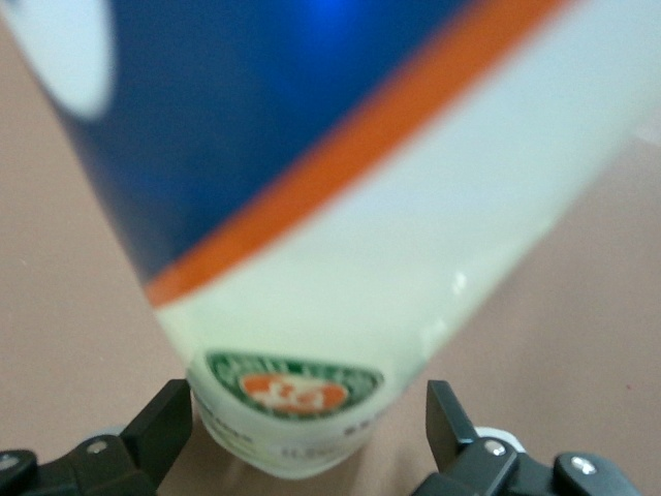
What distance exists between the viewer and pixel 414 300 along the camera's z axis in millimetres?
120

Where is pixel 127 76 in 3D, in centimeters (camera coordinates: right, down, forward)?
(-5.1, -4.4, 9.8)

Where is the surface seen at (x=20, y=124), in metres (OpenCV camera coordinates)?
(-0.204, -0.083, 0.258)

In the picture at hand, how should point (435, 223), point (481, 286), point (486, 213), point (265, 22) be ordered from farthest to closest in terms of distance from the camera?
1. point (481, 286)
2. point (486, 213)
3. point (435, 223)
4. point (265, 22)

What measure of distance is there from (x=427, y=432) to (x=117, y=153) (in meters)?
0.140

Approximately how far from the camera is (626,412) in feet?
0.646

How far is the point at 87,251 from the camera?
21.0cm

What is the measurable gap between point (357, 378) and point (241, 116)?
0.227ft

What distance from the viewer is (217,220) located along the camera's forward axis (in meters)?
0.097

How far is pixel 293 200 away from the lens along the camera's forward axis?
9.2 centimetres

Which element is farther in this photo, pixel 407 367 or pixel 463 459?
pixel 407 367

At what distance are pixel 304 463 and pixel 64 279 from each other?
15.3 centimetres

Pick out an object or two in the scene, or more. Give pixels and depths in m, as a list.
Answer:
- can [341,238]: 0.092 m

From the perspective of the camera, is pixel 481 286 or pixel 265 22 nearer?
pixel 265 22

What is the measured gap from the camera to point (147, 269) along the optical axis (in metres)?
0.119

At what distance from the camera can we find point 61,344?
17.9cm

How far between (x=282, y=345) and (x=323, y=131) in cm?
5.1

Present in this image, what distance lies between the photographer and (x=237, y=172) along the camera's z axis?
95 mm
